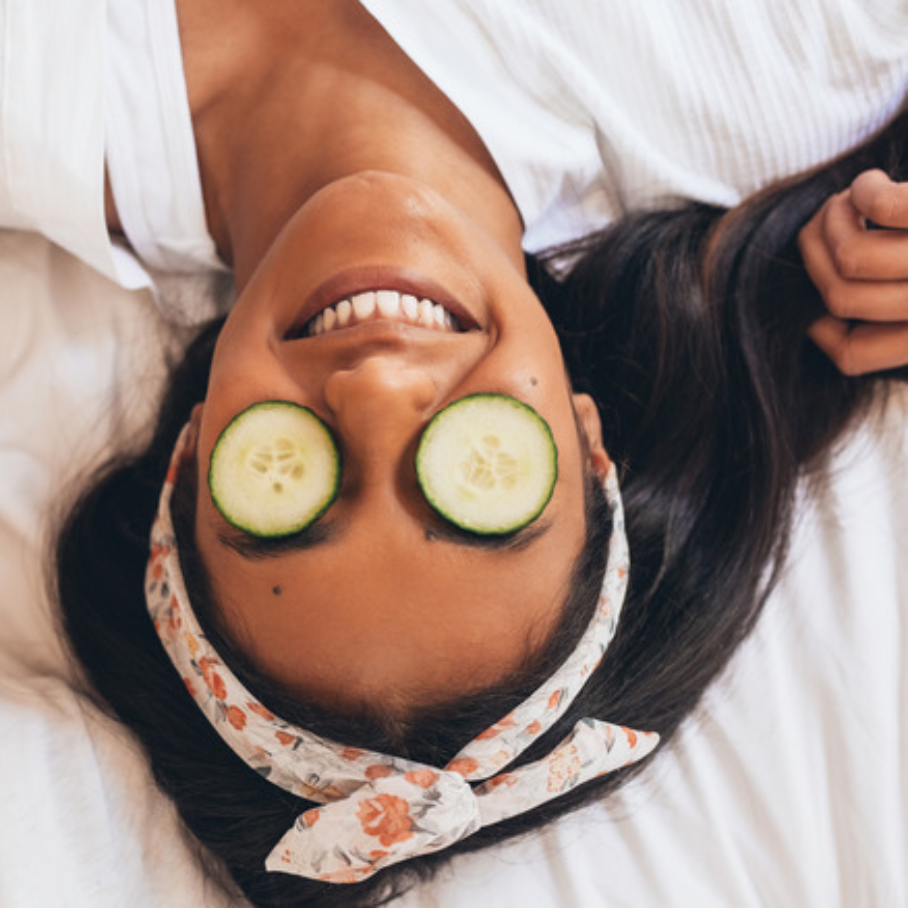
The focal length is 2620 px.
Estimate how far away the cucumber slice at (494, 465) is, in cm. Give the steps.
Opposite edges: (413, 464), (558, 464)
Physical size ~ 4.7 cm
Size in the image = 558 - 413 = 145 px
Distance = focal length * physical size / size in the image = 2620 * 4.7 / 145 = 84.9 cm
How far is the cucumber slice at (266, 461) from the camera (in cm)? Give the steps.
Opposite edges: (273, 400), (273, 539)
Physical size ~ 4.5 cm
Size in the image = 539 - 400 = 139 px
Distance = focal length * physical size / size in the image = 2620 * 4.5 / 139 = 84.8 cm
